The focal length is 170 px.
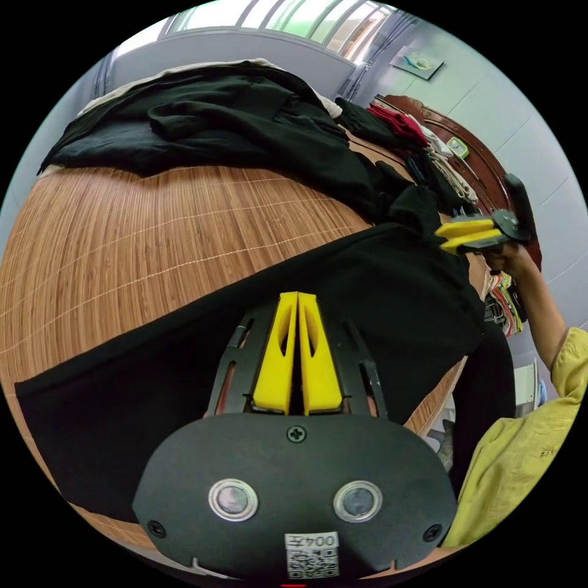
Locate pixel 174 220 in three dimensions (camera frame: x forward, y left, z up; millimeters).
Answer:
(209, 183, 121)

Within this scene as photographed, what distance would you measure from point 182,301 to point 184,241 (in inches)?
3.52

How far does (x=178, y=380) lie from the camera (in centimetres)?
13.6

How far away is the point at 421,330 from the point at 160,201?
50.4 cm

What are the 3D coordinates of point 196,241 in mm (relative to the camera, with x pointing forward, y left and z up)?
(211, 137, 81)

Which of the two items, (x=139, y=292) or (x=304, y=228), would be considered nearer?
(x=139, y=292)

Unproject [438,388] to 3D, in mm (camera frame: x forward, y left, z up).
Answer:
(264, -308, -189)

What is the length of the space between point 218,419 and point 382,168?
2.333 ft

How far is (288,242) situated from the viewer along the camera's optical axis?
0.260 metres

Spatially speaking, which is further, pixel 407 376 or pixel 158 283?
pixel 407 376

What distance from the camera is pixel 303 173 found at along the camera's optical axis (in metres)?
0.318

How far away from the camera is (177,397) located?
5.09 inches

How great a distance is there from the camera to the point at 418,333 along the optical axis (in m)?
0.252

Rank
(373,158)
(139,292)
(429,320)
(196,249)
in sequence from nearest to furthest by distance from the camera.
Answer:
(139,292) < (196,249) < (429,320) < (373,158)

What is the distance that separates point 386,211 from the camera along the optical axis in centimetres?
36.0

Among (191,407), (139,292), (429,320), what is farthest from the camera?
(429,320)

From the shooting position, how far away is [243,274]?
219 millimetres

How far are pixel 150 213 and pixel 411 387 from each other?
1.637ft

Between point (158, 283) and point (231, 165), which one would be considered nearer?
point (158, 283)

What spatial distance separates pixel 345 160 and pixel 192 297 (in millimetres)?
455

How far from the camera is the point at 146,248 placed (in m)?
0.181

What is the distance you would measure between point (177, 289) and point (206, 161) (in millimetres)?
276

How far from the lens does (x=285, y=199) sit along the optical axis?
294 mm
